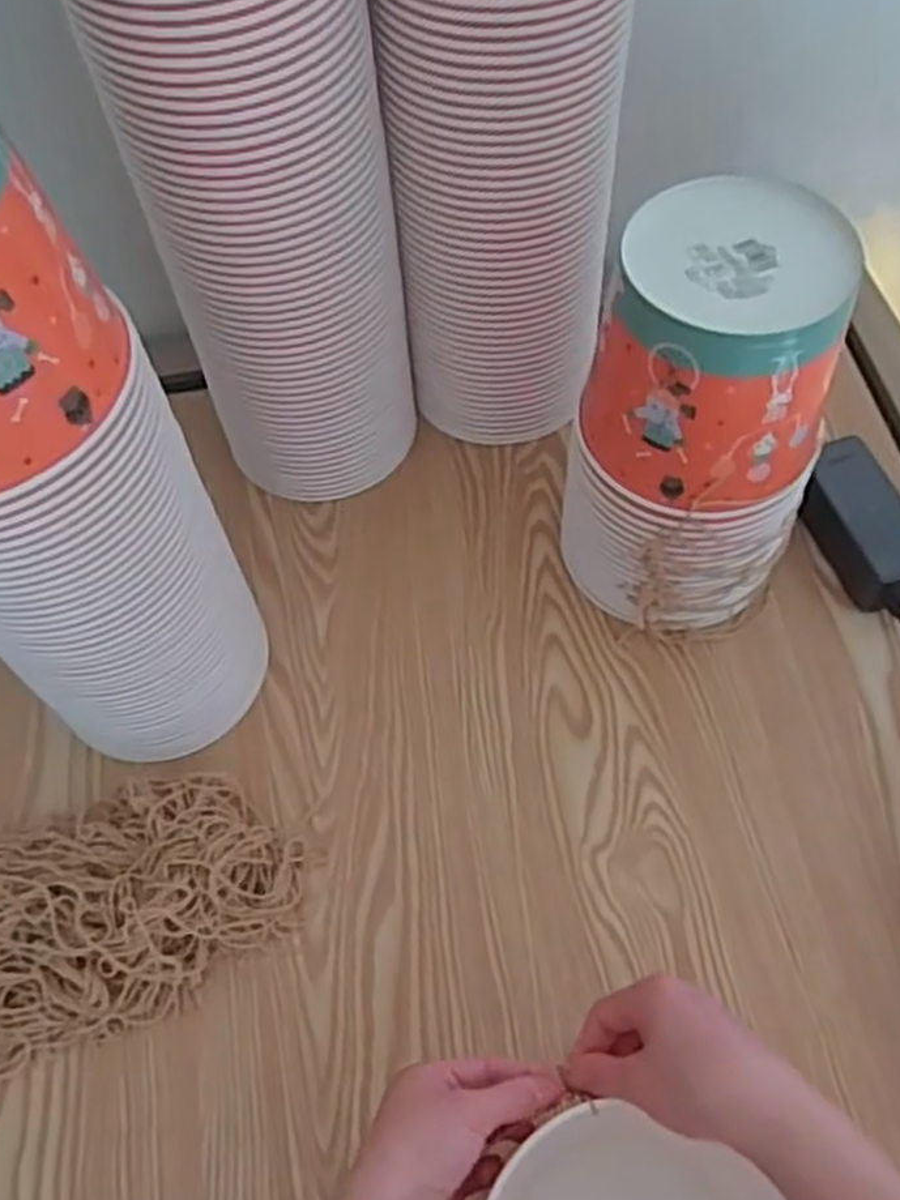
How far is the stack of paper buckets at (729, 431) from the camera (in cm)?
63.7
